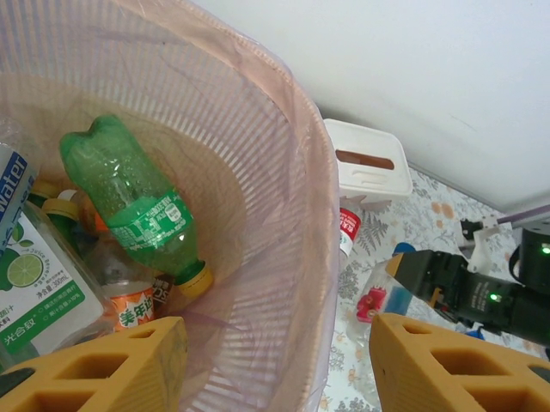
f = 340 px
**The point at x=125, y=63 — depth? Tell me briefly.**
Measured from the camera, the point at x=125, y=63 is 0.228m away.

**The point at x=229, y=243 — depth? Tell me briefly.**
Measured from the camera, the point at x=229, y=243 is 0.289m away.

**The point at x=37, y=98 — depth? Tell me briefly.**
Measured from the camera, the point at x=37, y=98 is 0.248m away.

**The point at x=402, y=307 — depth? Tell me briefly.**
Measured from the camera, the point at x=402, y=307 is 0.470m away.

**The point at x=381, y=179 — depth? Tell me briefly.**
Measured from the camera, the point at x=381, y=179 is 0.563m away.

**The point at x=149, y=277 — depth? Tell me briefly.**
Measured from the camera, the point at x=149, y=277 is 0.306m away.

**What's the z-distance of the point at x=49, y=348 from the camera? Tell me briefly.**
In camera coordinates, the point at x=49, y=348 has a depth of 0.217m.

